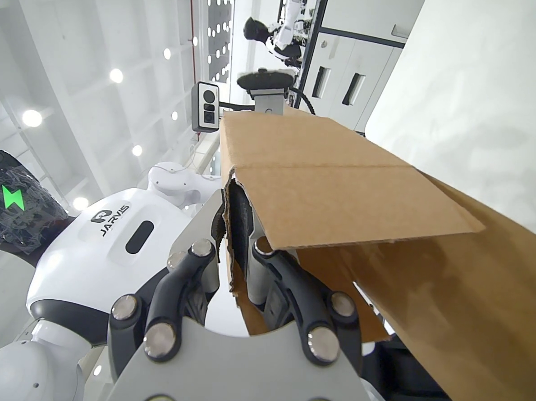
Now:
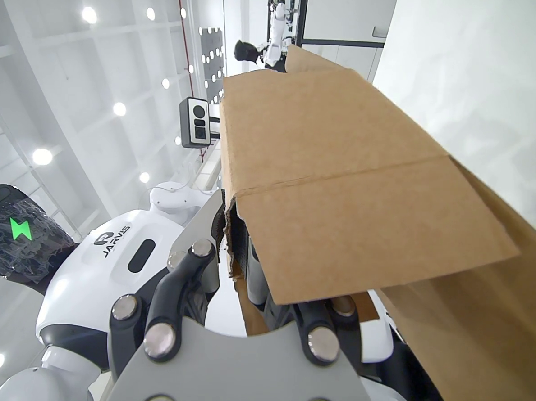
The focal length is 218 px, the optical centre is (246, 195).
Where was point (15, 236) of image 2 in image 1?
[7, 205]
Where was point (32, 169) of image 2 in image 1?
[20, 130]
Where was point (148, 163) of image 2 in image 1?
[143, 135]
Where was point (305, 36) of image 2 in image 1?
[323, 24]
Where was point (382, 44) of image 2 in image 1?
[401, 45]
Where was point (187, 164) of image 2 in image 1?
[182, 141]
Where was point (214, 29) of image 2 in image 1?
[223, 1]
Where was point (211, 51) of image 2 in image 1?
[217, 25]
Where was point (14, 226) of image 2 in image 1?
[6, 194]
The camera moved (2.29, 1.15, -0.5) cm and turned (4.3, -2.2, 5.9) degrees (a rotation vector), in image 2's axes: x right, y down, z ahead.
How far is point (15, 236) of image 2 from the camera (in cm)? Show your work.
Same point in image 1: (7, 205)
Lens distortion: too large to triangulate
Depth by eye ≈ 37.7 cm
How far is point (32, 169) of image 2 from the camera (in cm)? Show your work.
Same point in image 1: (20, 130)
Lens distortion: too large to triangulate
Depth by eye ≈ 293.6 cm
